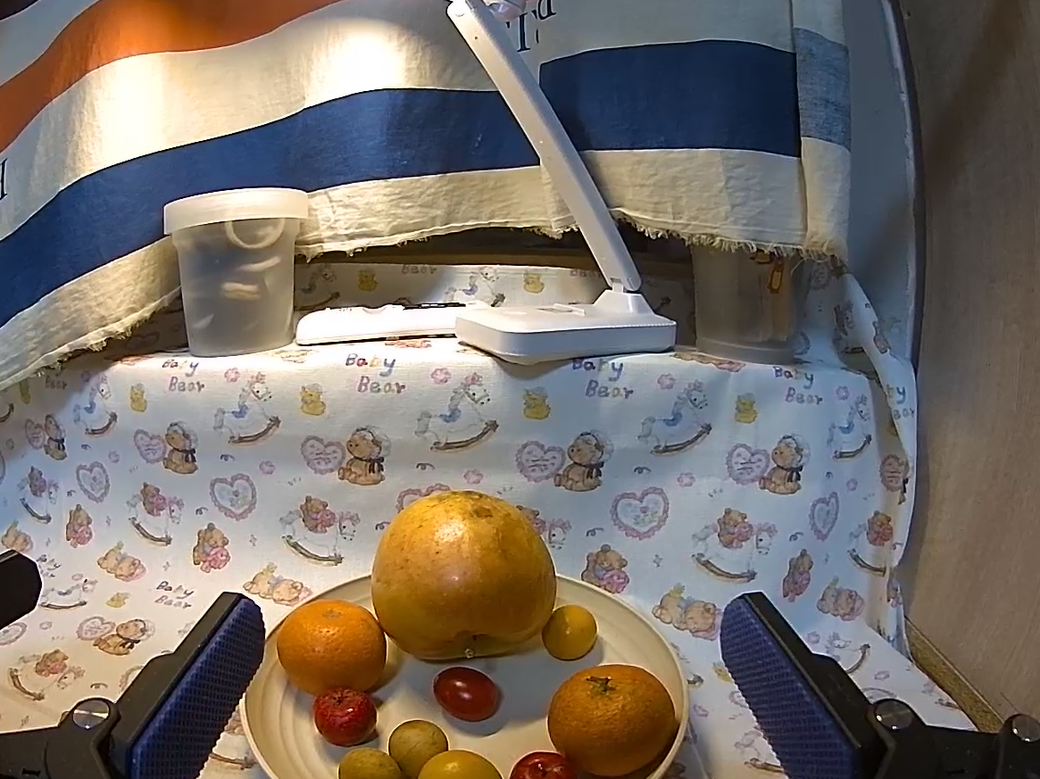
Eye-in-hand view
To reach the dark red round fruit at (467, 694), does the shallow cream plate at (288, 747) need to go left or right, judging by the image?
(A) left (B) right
(B) right
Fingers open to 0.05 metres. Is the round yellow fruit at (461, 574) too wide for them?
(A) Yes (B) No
(A) Yes
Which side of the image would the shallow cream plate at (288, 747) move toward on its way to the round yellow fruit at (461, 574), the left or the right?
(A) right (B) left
(A) right
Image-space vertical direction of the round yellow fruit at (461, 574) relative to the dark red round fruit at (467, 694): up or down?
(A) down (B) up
(B) up
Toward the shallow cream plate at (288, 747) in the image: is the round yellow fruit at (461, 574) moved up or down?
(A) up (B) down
(B) down
